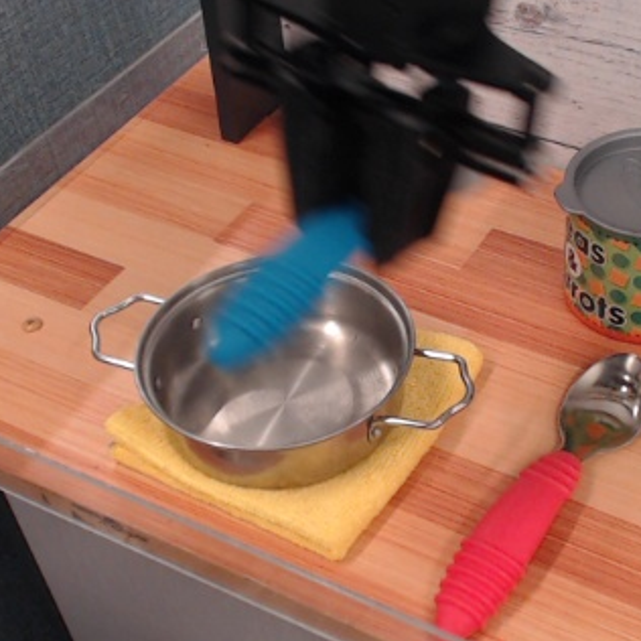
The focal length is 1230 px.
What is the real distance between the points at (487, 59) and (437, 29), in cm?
1.6
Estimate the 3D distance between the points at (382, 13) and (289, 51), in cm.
4.8
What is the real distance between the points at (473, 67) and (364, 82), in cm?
4.1
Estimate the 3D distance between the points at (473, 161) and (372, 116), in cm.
3.3
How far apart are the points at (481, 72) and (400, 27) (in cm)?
2.4
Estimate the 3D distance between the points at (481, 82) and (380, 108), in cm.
3.7
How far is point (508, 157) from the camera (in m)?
0.328
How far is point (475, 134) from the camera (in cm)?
33.0
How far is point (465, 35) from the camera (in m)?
0.337
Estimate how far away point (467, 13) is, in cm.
34.0
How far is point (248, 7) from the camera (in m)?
0.351
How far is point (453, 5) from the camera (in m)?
0.331
